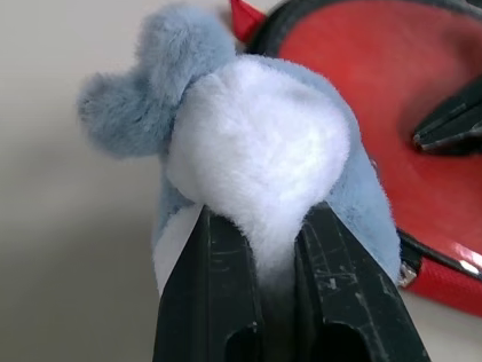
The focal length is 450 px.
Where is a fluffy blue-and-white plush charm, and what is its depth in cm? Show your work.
Pixel: (249, 139)
Endpoints: (165, 6), (292, 281)
Size in the image = √((292 - 165)² + (281 - 6)²) = 303 px
Real size ≈ 5.5 cm
Distance from the camera = focal length × real size / size in the image = 450 × 5.5 / 303 = 8.2 cm
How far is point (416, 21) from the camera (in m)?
0.228
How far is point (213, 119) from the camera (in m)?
0.078
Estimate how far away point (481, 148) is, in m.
0.177
